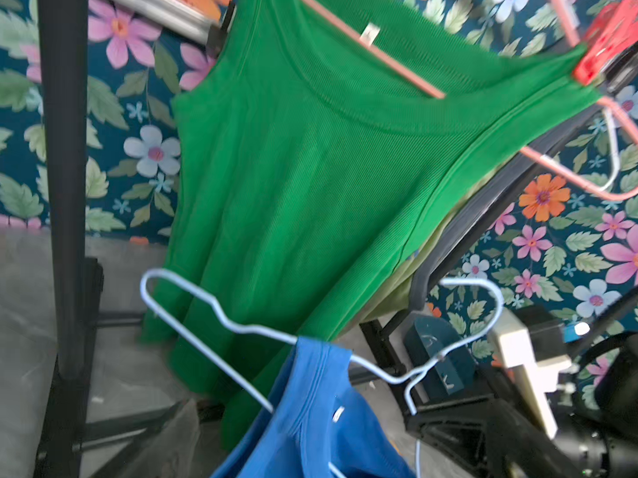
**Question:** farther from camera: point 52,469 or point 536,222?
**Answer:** point 536,222

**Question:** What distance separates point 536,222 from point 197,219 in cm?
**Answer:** 84.8 cm

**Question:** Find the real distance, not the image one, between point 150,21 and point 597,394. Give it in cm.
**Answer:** 64.6 cm

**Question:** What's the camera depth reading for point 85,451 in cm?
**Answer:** 36.3 cm

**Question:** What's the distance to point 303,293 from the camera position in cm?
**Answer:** 32.3 cm

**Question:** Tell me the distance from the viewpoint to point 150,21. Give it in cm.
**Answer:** 43.9 cm

